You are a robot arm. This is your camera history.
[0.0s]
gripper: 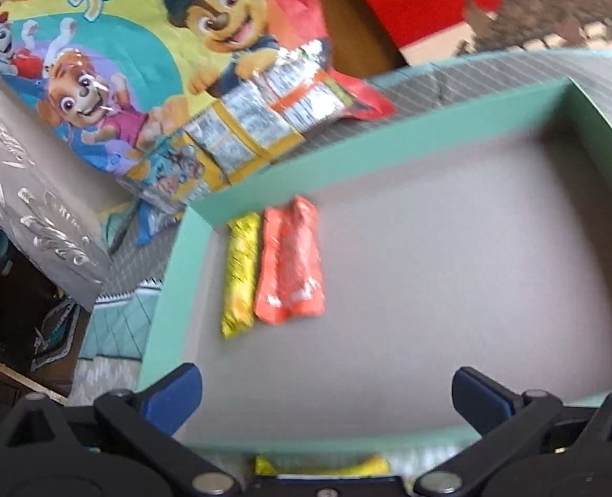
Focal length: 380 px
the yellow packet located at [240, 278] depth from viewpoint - 330 millimeters
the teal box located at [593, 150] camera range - 236 millimeters
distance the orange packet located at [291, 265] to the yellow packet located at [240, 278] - 49 millimeters
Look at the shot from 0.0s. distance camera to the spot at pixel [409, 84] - 411 millimeters
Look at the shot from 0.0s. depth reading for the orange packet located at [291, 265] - 312 millimeters
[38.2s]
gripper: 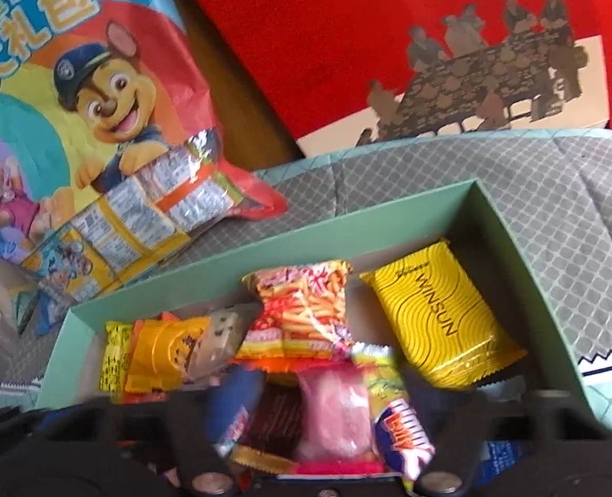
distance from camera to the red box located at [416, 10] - 294 millimeters
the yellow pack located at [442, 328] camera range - 217 millimeters
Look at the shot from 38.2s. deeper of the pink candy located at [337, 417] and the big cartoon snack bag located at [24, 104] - the big cartoon snack bag
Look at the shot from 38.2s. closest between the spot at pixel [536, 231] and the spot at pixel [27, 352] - the spot at pixel [536, 231]
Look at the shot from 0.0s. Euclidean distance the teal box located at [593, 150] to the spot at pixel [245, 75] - 338 millimeters
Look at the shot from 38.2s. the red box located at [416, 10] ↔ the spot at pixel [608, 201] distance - 235 millimeters
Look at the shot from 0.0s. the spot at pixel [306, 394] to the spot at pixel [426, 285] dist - 110 millimeters
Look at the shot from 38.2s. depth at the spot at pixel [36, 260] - 388 millimeters
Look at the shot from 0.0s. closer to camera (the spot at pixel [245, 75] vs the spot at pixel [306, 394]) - the spot at pixel [306, 394]
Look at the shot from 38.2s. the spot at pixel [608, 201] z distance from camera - 250 millimeters
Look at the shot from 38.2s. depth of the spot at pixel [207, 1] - 291 millimeters
